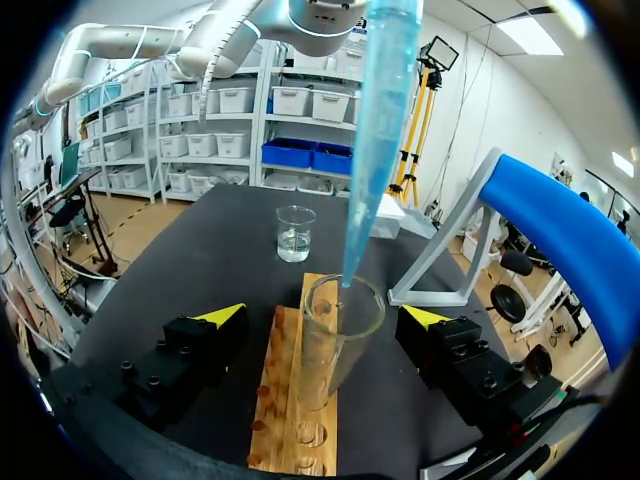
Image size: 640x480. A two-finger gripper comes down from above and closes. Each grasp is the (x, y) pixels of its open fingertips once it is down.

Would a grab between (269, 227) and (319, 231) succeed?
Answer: Yes

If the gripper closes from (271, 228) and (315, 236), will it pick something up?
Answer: Yes

